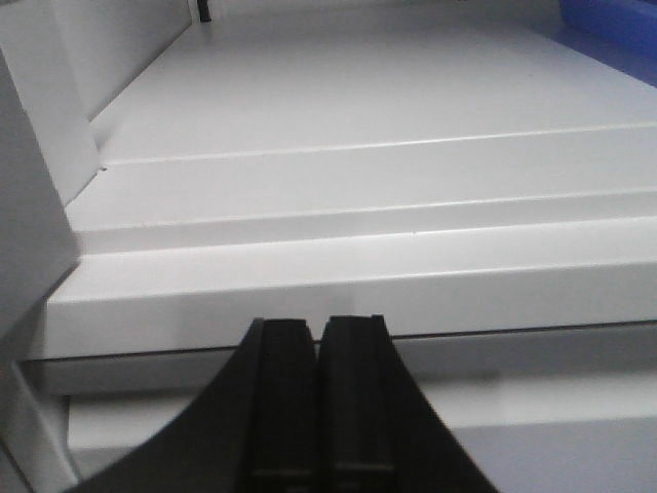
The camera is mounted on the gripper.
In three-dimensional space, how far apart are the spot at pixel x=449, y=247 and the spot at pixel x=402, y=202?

I'd say 2.3 cm.

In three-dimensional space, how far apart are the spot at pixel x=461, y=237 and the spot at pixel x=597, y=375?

I'd say 7.8 cm.

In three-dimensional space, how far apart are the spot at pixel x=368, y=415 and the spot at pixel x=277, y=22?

I'd say 49.0 cm.

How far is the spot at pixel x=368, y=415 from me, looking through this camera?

8.0 cm, roughly.

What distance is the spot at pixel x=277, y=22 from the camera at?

It's roughly 50.9 cm from the lens.

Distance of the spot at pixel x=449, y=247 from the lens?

It's roughly 15.9 cm from the lens.

